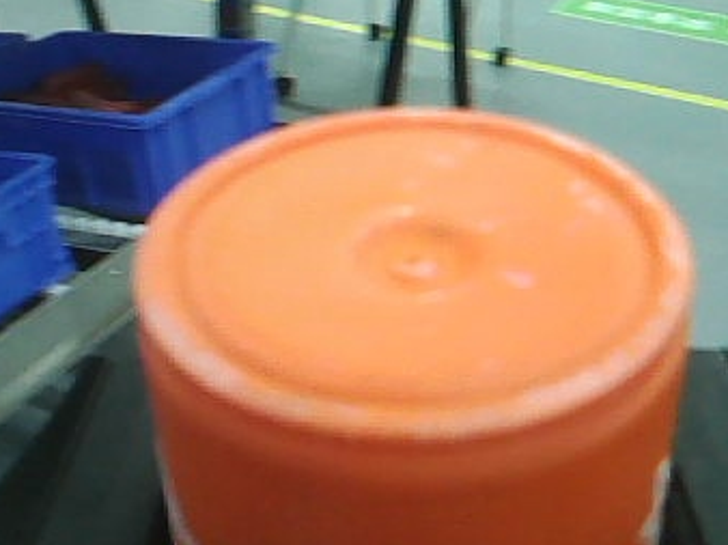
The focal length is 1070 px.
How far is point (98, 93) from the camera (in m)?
1.65
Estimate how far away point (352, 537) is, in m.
0.07
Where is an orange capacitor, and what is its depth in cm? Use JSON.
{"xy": [414, 365], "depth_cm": 7.5}
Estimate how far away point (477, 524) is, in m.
0.07
